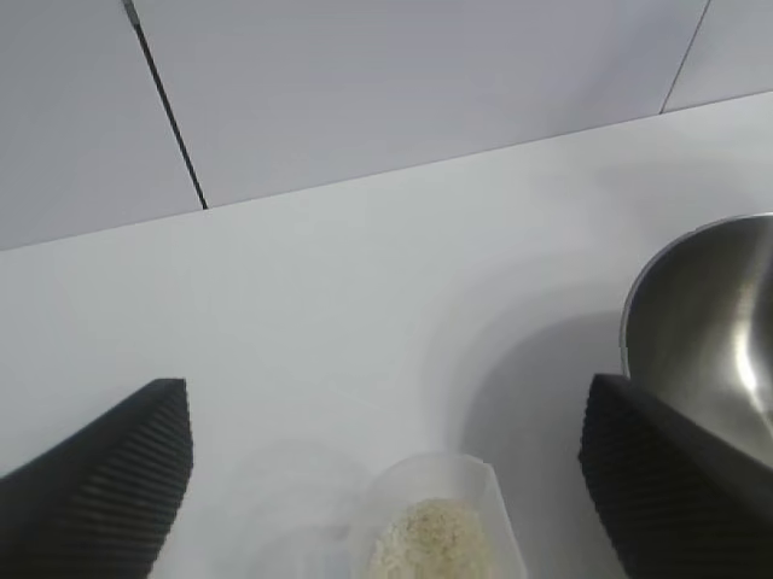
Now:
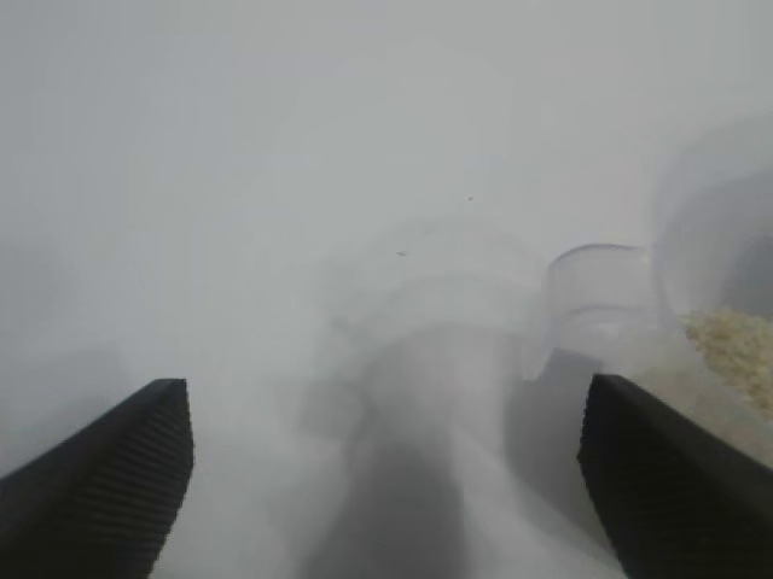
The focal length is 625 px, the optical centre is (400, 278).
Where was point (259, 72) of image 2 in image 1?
[108, 351]
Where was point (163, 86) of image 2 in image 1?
[36, 387]
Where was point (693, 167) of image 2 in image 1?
[427, 346]
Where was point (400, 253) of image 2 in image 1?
[242, 484]
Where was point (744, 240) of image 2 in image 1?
[462, 399]
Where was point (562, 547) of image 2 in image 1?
out of view
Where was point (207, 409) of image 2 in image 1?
out of view
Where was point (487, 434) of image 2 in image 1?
out of view
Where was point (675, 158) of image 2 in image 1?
[415, 343]
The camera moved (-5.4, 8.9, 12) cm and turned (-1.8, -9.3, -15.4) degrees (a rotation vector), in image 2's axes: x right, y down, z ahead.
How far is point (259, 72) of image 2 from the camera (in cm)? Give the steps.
Same point in image 1: (108, 351)
Lens distortion: small
With the camera's turn undone = (108, 351) rotated by (1.8, 9.3, 15.4) degrees = (217, 265)
Parallax in y = 265 - 72 = 193 px
Pixels from centre = 265 - 278 = -13 px
Depth = (focal length * move down - pixels from centre * move ahead) / parallax = (625 * 8.9 - (-13) * 12) / 193 = (5562.5 - (-156)) / 193 = 5718.5 / 193 = 29.6 cm
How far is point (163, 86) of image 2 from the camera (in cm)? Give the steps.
Same point in image 1: (36, 387)
Lens distortion: small
With the camera's turn undone = (36, 387) rotated by (1.8, 9.3, 15.4) degrees = (149, 280)
Parallax in y = 280 - 86 = 194 px
Pixels from centre = 280 - 278 = 2 px
Depth = (focal length * move down - pixels from centre * move ahead) / parallax = (625 * 8.9 - 2 * 12) / 194 = (5562.5 - 24) / 194 = 5538.5 / 194 = 28.5 cm
